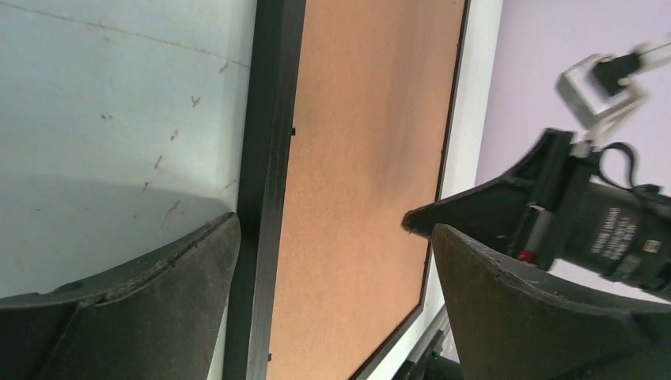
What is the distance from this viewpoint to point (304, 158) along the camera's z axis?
7.42 inches

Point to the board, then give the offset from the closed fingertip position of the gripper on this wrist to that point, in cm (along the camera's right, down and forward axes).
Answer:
(364, 158), offset (2.2, -4.2, 10.7)

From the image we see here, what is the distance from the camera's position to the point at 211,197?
0.140 metres

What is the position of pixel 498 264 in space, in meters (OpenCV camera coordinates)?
(0.046, 0.021, 0.096)

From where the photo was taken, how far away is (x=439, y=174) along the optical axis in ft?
1.457

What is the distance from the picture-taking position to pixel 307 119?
0.186 metres

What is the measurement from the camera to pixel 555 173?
21.0 cm

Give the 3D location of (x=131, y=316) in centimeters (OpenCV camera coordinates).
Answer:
(-4.5, 2.8, 7.4)

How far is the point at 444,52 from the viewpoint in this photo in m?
0.385

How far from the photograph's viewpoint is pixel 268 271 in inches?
6.46

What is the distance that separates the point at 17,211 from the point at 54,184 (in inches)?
0.41

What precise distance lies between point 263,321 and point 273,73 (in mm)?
116

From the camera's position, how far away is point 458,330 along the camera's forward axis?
0.391ft

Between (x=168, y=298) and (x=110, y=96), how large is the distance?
0.204 ft

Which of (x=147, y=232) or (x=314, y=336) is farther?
(x=314, y=336)

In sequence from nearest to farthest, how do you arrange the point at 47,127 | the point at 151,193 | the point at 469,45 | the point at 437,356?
the point at 47,127 < the point at 151,193 < the point at 469,45 < the point at 437,356

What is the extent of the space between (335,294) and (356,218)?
58mm

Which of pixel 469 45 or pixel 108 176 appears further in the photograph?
pixel 469 45
